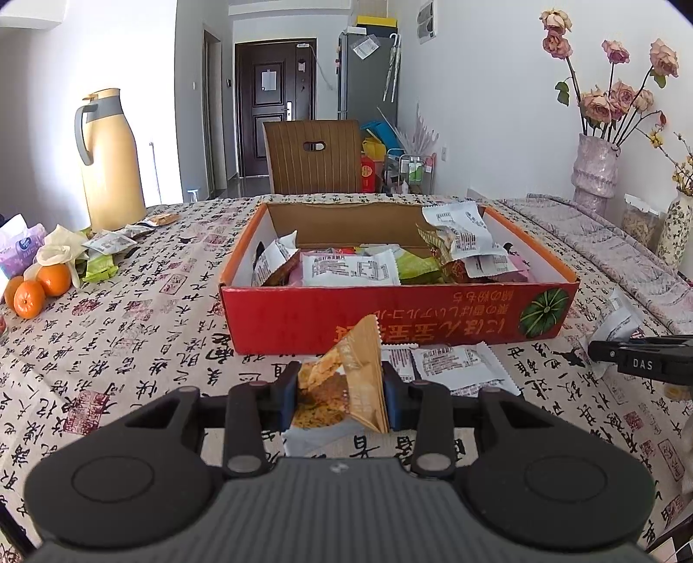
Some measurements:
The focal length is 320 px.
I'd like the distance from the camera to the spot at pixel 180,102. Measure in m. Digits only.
2.22
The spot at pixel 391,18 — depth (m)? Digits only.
2.34
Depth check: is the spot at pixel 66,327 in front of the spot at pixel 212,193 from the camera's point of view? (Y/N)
Y
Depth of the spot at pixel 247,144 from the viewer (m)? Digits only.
4.23
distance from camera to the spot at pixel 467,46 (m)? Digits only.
1.29
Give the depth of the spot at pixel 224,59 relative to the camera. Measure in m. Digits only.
3.22
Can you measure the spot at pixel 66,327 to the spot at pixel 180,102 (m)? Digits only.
2.78
